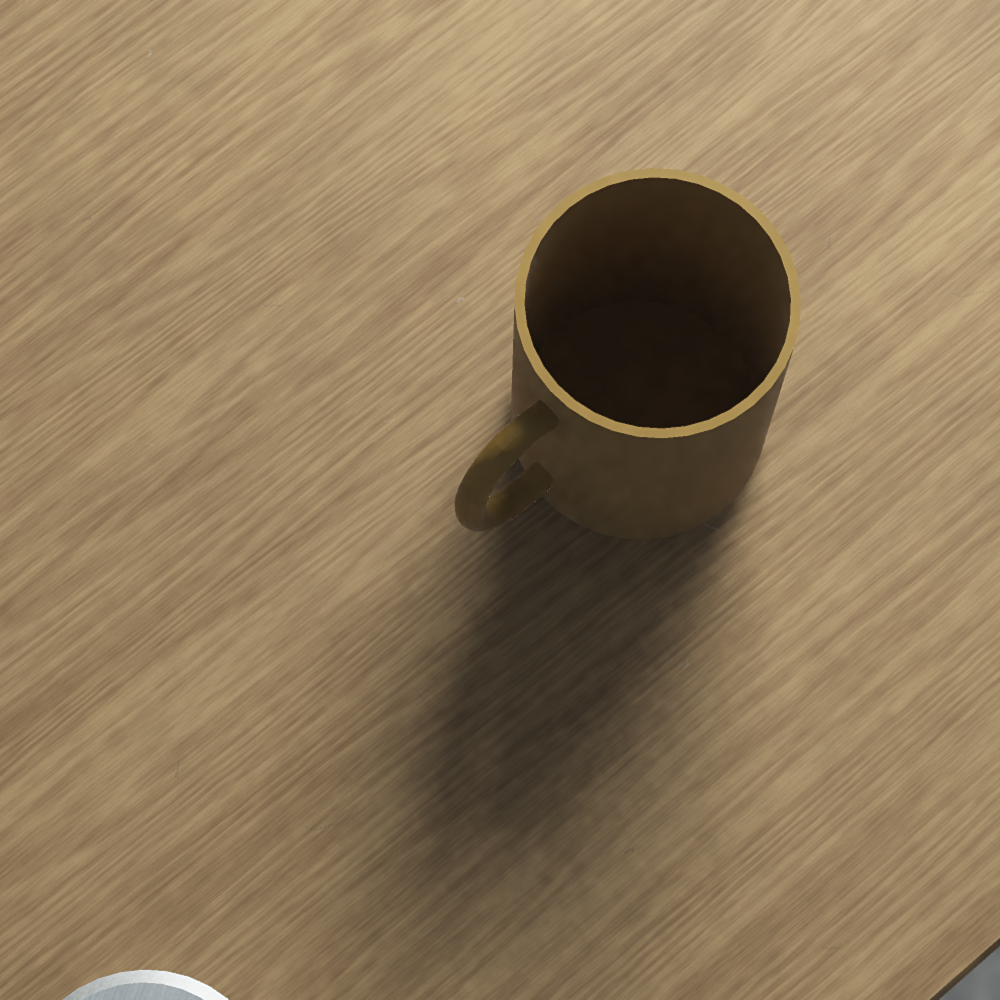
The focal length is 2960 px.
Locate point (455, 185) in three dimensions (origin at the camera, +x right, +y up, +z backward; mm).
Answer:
(-15, 108, -1018)

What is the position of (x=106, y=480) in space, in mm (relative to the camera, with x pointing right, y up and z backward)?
(-132, 7, -988)

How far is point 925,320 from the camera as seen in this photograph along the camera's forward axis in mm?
1005

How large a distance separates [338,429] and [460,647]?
0.281ft

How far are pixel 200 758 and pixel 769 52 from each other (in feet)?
1.03

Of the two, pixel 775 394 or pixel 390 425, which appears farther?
pixel 390 425

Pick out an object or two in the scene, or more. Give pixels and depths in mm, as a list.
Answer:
- mug (641, 348): 998 mm

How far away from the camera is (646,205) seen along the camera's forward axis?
3.016 feet

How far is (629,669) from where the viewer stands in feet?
3.19

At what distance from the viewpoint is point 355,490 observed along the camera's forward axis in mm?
987

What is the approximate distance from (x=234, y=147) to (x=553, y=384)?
0.653 feet

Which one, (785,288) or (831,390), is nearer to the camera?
(785,288)

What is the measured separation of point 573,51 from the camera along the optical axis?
1032mm

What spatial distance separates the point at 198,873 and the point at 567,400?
20.4cm

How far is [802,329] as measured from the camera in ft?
3.29

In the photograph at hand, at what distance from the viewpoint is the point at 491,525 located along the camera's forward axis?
94.1 cm

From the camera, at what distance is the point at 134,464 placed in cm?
98.9

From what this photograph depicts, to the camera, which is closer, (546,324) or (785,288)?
(785,288)
